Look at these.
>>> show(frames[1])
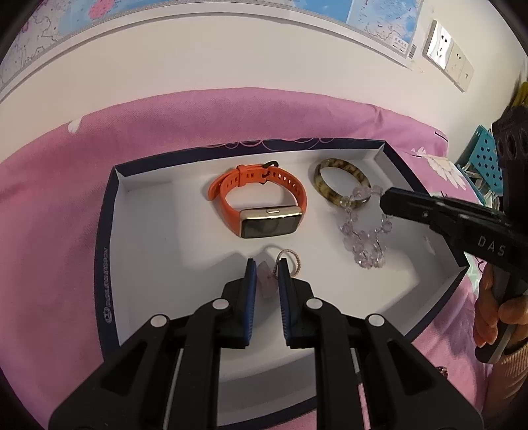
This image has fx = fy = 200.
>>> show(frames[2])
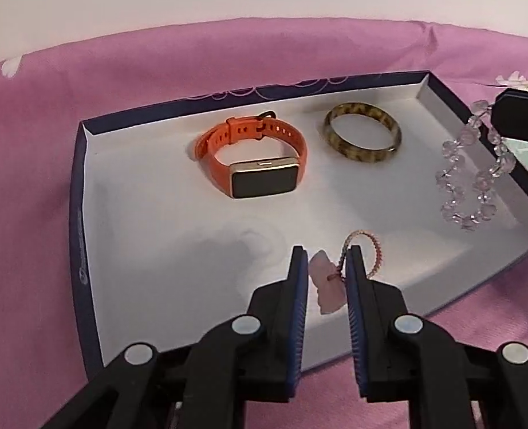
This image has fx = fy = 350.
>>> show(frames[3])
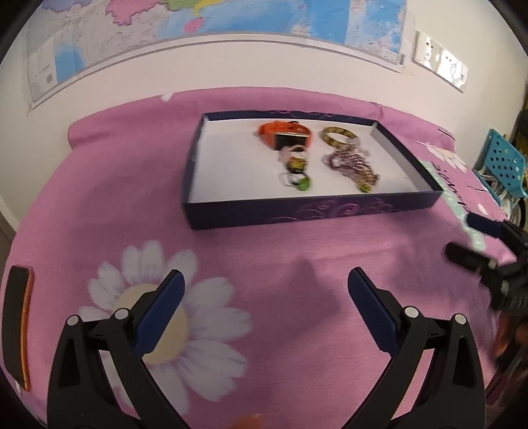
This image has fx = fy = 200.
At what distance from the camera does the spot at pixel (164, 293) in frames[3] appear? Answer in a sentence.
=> From the lens, the spot at pixel (164, 293) in frames[3] is about 0.081 metres away.
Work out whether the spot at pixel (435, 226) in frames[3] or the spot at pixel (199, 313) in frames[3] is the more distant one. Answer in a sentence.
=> Of the two, the spot at pixel (435, 226) in frames[3] and the spot at pixel (199, 313) in frames[3], the farther is the spot at pixel (435, 226) in frames[3].
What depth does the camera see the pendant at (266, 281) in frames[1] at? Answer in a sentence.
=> The z-distance from the camera to the pendant at (266, 281) in frames[1] is 0.127 metres.
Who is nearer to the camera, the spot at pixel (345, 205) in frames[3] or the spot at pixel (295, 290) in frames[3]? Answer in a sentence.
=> Between the spot at pixel (345, 205) in frames[3] and the spot at pixel (295, 290) in frames[3], the one closer to the camera is the spot at pixel (295, 290) in frames[3].
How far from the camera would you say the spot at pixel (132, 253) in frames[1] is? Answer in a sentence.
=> The spot at pixel (132, 253) in frames[1] sits 0.120 metres from the camera.
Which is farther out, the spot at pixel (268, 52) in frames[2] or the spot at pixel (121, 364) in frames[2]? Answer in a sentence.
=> Of the spot at pixel (268, 52) in frames[2] and the spot at pixel (121, 364) in frames[2], the one with the larger depth is the spot at pixel (268, 52) in frames[2].
